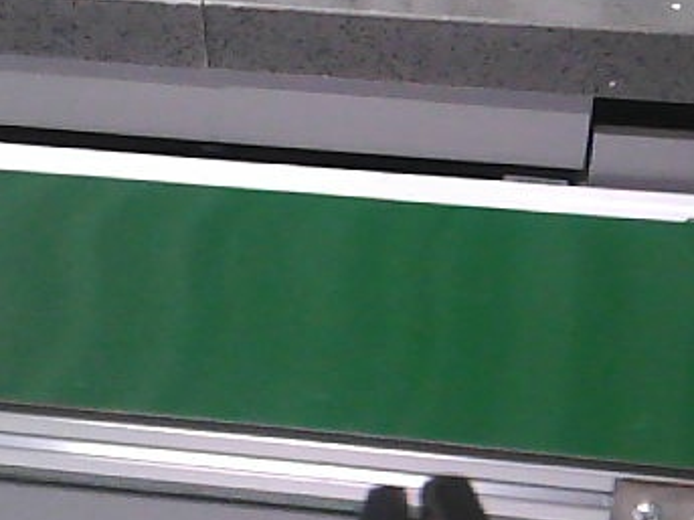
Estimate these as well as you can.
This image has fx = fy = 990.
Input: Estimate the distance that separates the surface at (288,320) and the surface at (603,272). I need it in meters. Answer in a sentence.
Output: Going straight from the surface at (288,320) to the surface at (603,272) covers 0.116 metres.
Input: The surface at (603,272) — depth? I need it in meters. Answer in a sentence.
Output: The surface at (603,272) appears at a camera distance of 0.356 metres.
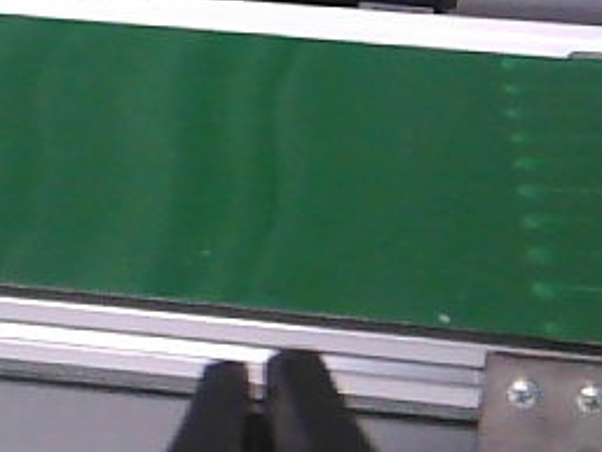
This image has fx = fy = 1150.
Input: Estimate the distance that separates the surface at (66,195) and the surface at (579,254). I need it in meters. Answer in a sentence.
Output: Going straight from the surface at (66,195) to the surface at (579,254) covers 0.139 metres.
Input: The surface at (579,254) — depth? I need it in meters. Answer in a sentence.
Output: The surface at (579,254) appears at a camera distance of 0.306 metres.
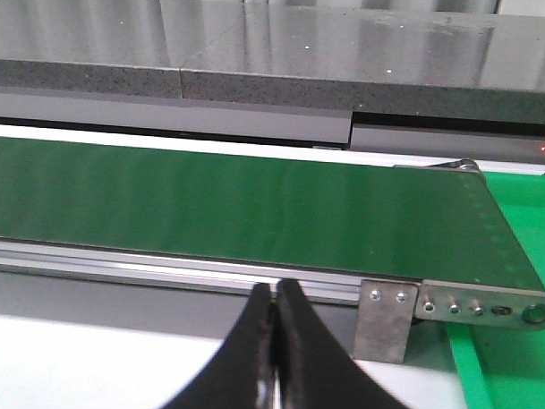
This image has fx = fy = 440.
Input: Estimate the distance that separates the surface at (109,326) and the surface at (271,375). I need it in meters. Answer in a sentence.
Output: Going straight from the surface at (109,326) to the surface at (271,375) covers 0.286 metres.
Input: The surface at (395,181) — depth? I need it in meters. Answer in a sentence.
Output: The surface at (395,181) appears at a camera distance of 0.374 metres.
